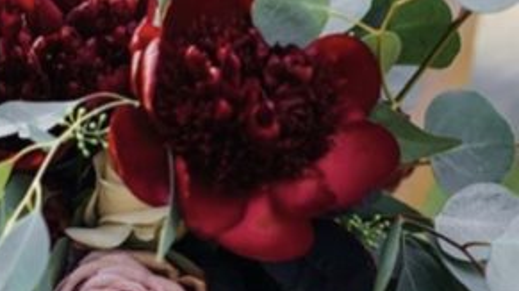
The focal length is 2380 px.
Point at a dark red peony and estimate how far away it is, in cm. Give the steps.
Position in the image: (250, 122)
Edges: (140, 36), (357, 200)
Span in pixels = √((357 - 140)² + (200 - 36)²) = 272 px
Actual span ≈ 10.0 cm
Depth = focal length · actual span / span in pixels = 2380 · 10.0 / 272 = 87.5 cm
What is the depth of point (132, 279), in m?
0.93
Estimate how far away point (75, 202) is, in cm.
93.8
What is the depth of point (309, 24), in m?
0.88
